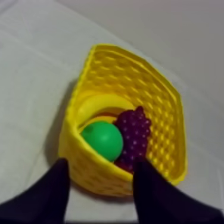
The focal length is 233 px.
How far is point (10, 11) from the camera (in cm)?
43.8
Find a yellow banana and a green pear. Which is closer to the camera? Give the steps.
Yellow banana: at (104, 104), depth ≈ 37.9 cm
Green pear: at (102, 140), depth ≈ 30.8 cm
Depths: 30.8 < 37.9
Closer: green pear
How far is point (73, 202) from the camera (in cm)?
29.3
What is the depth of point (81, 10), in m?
0.553
